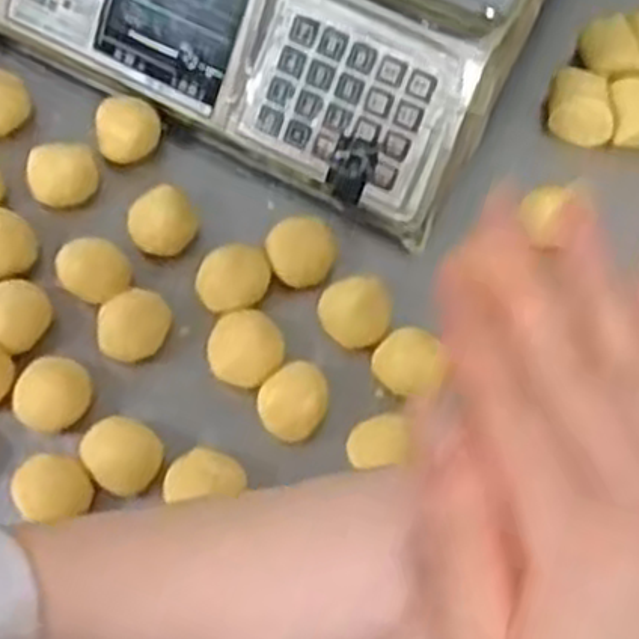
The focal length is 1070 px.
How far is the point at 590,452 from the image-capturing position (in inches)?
11.18

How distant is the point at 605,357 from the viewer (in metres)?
0.30

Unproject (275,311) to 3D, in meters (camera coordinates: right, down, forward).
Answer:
(-0.027, -0.006, 0.664)

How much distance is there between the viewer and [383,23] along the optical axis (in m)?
0.63

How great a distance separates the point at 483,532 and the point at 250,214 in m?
0.43

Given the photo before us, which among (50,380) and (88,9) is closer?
(50,380)

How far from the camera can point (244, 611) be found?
329mm

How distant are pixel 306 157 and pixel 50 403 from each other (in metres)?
0.21

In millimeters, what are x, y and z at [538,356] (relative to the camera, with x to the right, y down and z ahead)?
(60, 10, 294)

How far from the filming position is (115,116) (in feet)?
2.24

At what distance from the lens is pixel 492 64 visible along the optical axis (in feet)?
2.06

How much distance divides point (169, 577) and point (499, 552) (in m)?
0.10

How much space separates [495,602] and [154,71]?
1.589ft

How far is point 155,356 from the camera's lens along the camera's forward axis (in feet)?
2.10

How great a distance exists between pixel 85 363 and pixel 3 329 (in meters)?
0.05

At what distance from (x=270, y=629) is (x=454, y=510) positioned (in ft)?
0.26

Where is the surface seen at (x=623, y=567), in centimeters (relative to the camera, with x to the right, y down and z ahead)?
(7.7, 6.2, 27.7)

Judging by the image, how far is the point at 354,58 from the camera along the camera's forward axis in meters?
0.63

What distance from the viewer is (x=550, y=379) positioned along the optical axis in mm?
291
